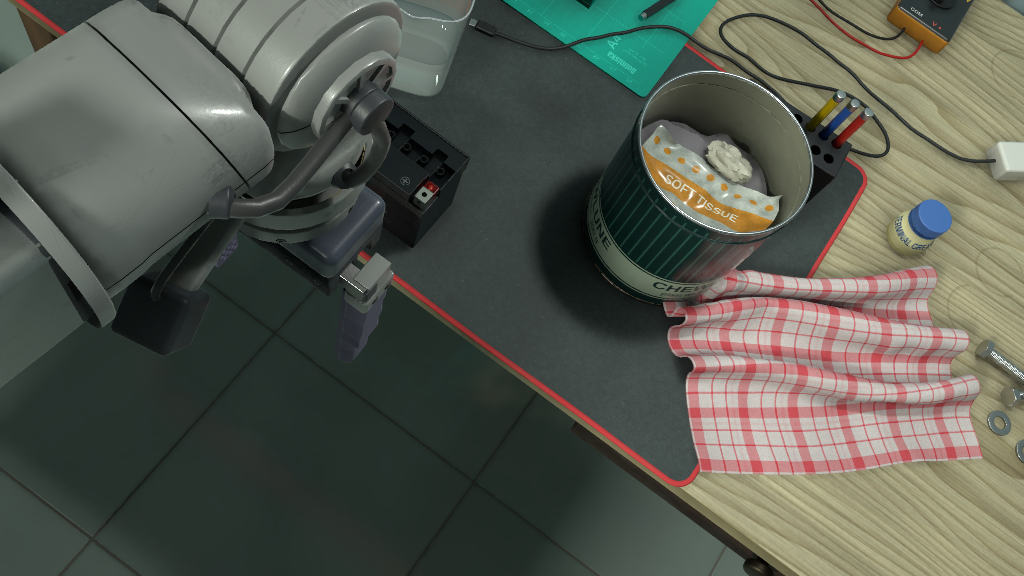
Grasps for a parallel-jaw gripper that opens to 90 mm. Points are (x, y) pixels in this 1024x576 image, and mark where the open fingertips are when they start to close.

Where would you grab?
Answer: [[893, 205], [934, 256]]

